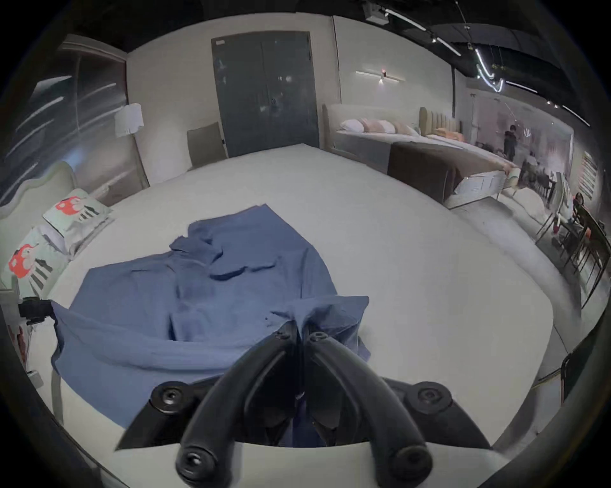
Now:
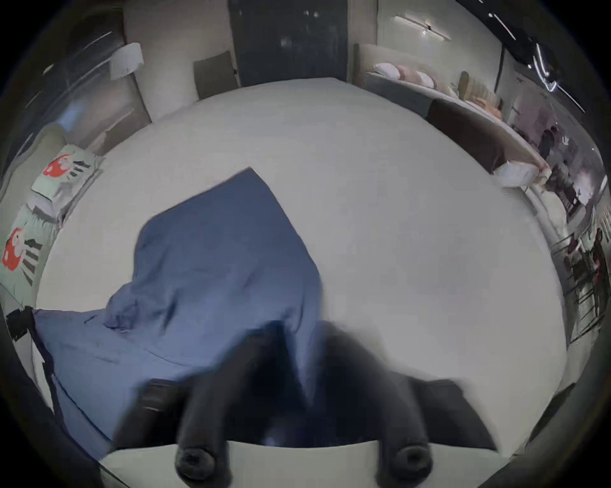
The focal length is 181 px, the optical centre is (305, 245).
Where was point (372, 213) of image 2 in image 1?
[311, 230]
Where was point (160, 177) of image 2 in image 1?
[177, 224]
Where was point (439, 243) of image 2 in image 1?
[355, 238]
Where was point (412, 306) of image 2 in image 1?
[333, 269]
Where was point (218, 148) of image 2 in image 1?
[218, 206]
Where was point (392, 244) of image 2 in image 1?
[321, 243]
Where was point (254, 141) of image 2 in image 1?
[241, 201]
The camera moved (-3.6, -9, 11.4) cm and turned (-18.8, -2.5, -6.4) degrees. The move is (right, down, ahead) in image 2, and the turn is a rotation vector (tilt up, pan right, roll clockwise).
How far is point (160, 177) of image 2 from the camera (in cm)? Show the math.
In image 1: (177, 224)
Lens distortion: too large to triangulate
Estimated depth ≈ 23.8 cm
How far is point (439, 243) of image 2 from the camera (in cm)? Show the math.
In image 1: (355, 238)
Lens distortion: too large to triangulate
Estimated depth ≈ 15.1 cm
